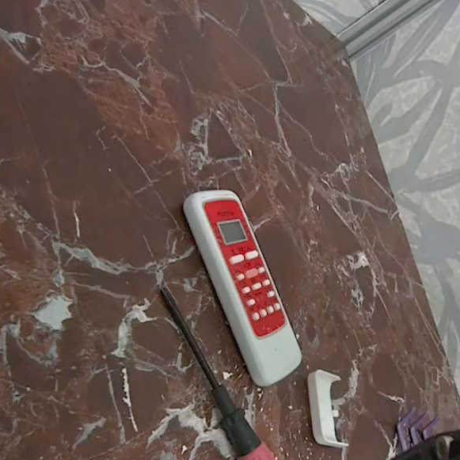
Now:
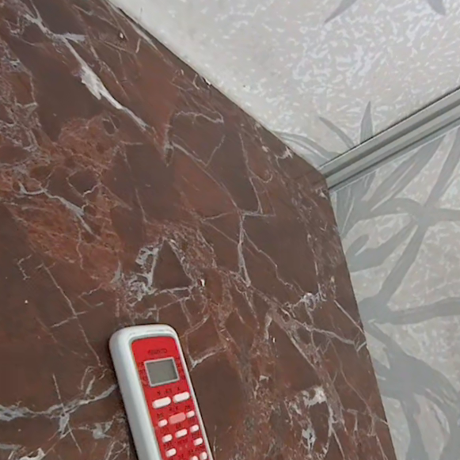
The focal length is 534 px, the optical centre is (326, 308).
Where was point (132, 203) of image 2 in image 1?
[178, 74]
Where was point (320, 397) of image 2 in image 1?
[363, 261]
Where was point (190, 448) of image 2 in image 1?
[265, 299]
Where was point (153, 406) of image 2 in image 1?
[231, 262]
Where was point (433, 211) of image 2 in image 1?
[458, 71]
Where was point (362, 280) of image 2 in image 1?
[389, 151]
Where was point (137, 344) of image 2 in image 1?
[208, 207]
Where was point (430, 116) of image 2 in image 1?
out of view
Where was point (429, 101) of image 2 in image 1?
out of view
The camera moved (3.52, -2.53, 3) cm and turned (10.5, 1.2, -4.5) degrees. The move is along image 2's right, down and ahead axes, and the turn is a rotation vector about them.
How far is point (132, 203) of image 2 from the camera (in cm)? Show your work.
Same point in image 1: (178, 74)
Lens distortion: small, but non-square pixels can throw off triangulation
Depth by eye ≈ 40.8 cm
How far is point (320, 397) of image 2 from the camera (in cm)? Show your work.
Same point in image 1: (363, 261)
Lens distortion: small, but non-square pixels can throw off triangulation
Depth by eye ≈ 57.4 cm
